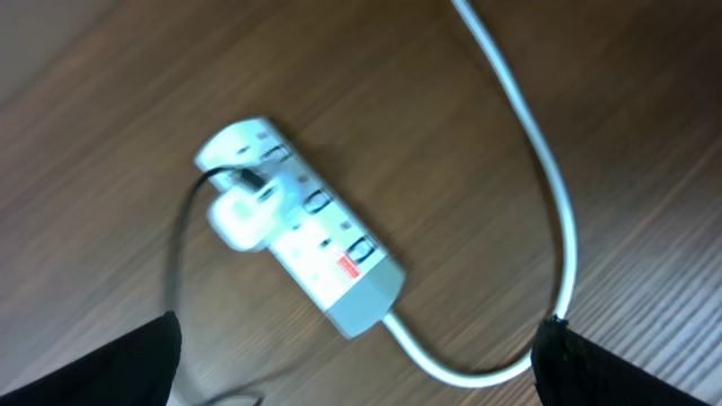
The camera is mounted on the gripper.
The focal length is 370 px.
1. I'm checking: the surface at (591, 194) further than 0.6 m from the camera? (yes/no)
no
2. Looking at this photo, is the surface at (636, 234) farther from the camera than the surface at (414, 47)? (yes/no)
no
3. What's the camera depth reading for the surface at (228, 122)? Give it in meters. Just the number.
0.358
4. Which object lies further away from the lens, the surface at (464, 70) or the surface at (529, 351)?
surface at (464, 70)
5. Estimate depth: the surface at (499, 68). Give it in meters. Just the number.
0.334
